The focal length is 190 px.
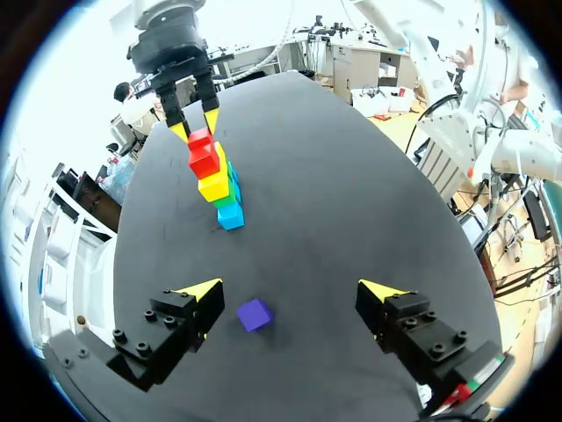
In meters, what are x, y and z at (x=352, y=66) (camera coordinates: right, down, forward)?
(0.652, -1.535, 1.365)

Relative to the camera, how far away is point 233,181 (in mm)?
277

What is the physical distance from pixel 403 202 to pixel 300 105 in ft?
1.206

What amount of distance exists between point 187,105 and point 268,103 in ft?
7.939

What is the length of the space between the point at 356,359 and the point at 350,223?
7.28 inches

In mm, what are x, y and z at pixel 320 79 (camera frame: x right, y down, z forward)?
(463, -2046, 2217)

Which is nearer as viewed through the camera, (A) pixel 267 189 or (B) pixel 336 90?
(A) pixel 267 189

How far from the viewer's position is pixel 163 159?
1.366 ft

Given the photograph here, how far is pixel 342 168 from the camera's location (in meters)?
0.309

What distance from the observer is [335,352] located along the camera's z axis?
0.555 feet

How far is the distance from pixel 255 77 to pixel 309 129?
2.571 metres

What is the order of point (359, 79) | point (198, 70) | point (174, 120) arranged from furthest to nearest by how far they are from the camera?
point (359, 79)
point (174, 120)
point (198, 70)

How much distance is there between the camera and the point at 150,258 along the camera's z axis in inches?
10.33

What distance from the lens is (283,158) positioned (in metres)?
0.339

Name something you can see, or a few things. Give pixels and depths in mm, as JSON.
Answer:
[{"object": "purple cube", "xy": [255, 314], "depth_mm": 180}]

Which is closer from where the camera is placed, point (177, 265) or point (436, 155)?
point (177, 265)

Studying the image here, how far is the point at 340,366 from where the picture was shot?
0.520 ft

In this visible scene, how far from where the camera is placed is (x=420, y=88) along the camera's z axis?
1.863 metres
